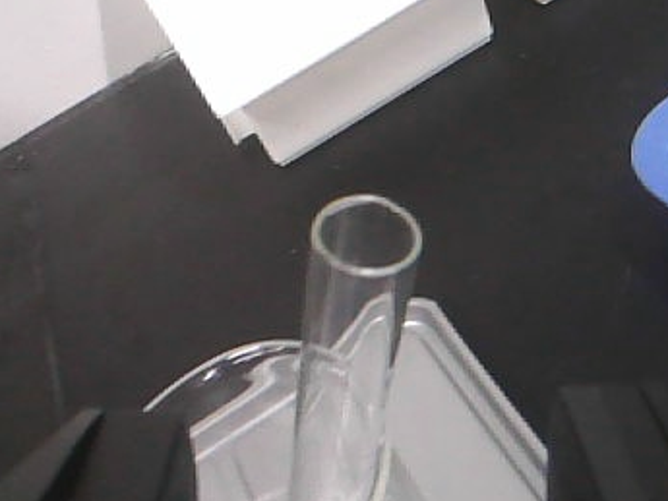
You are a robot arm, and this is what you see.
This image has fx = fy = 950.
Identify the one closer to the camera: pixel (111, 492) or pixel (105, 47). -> pixel (111, 492)
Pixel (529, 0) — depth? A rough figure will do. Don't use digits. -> four hundred ninety-three millimetres
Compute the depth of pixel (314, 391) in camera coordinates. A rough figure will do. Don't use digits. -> one hundred eighty millimetres
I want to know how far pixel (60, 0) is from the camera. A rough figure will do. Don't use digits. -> six hundred eleven millimetres
